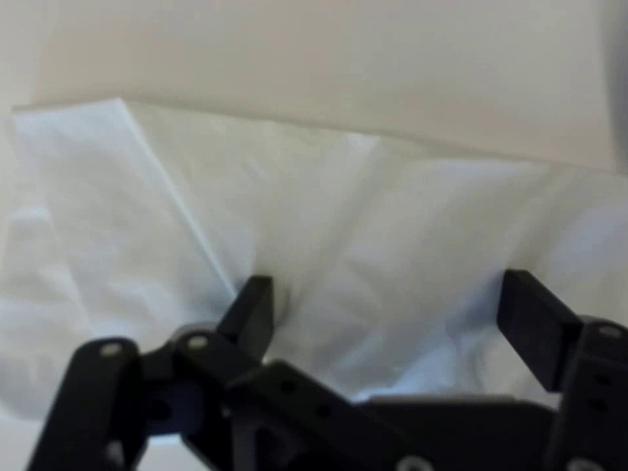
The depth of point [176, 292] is 163 millimetres.
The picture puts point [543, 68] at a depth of 164 millimetres.
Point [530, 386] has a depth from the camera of 176 millimetres.
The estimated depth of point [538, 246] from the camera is 169 millimetres.
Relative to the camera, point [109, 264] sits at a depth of 160 millimetres.
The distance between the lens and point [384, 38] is 156 millimetres.
